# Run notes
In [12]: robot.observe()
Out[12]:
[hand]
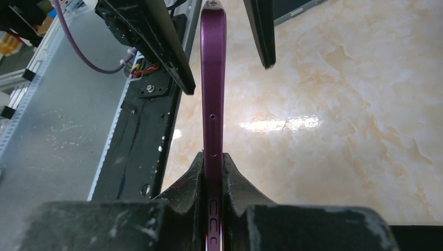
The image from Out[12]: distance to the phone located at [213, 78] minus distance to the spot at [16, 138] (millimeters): -462
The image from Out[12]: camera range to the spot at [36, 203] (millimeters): 414
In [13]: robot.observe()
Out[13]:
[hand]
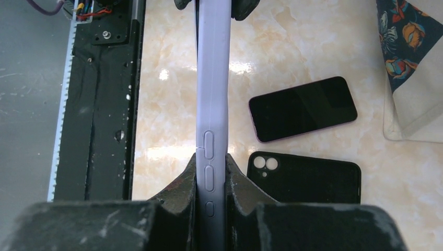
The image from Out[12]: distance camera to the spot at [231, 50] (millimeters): 387
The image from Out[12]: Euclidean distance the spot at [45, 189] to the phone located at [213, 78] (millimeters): 492
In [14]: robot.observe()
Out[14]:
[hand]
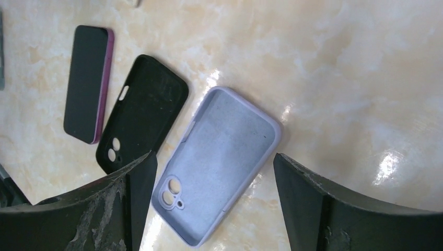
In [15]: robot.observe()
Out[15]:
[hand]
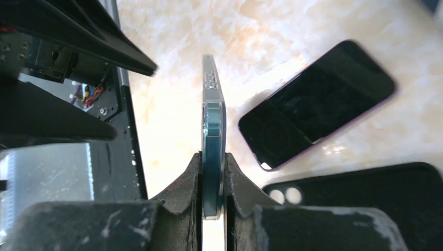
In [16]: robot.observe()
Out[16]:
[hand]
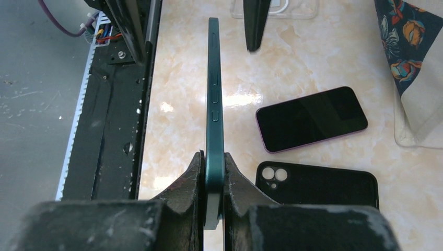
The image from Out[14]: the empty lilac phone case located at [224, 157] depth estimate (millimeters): 208
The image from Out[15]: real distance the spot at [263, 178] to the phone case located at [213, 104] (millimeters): 169
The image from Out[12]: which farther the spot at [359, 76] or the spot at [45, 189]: spot at [45, 189]
